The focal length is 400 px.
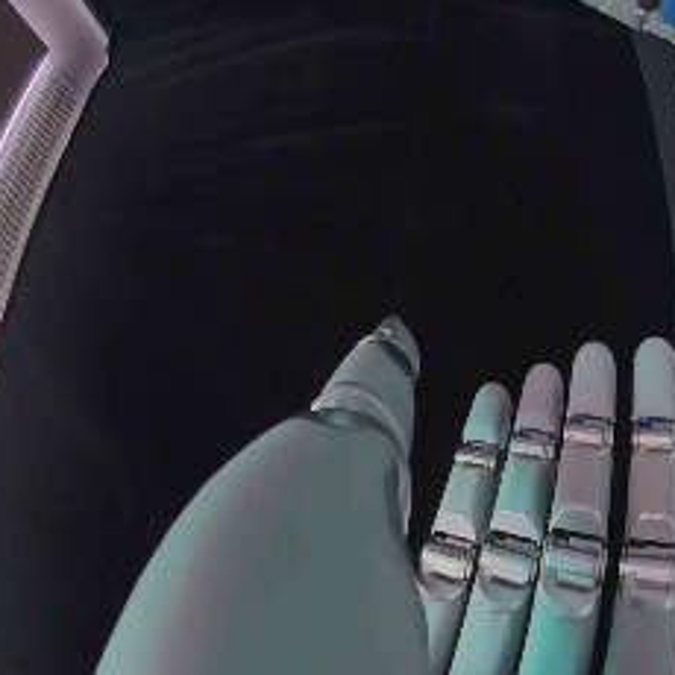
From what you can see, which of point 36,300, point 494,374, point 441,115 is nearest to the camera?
point 494,374

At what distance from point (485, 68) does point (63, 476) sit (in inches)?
47.60

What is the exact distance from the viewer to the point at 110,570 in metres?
0.677

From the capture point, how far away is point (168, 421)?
74.3 centimetres

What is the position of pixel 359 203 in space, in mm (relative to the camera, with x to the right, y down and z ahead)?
(40, -209, 782)

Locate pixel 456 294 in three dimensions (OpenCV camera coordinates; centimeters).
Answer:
(19.6, -6.2, 66.3)

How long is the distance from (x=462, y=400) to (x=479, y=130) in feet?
1.536

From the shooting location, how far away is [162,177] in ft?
3.301

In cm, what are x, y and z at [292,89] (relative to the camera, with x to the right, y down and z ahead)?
(-11.6, -50.3, 97.2)

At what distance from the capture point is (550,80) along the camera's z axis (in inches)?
31.01

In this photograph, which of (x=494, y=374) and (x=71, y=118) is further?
(x=71, y=118)

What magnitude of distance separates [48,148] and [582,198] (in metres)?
1.625

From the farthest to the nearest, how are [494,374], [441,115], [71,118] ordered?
[71,118] → [441,115] → [494,374]

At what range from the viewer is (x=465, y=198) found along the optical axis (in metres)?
0.726

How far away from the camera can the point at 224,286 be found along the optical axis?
80.9 cm

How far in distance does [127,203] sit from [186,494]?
27.26 inches

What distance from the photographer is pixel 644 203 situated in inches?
24.87

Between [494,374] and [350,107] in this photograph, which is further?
[350,107]

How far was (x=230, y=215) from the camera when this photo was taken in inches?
34.34

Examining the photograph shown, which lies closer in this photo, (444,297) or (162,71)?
(444,297)

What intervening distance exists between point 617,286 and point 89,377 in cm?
109.4

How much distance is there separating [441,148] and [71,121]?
1.368 meters

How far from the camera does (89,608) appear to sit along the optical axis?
26.13 inches
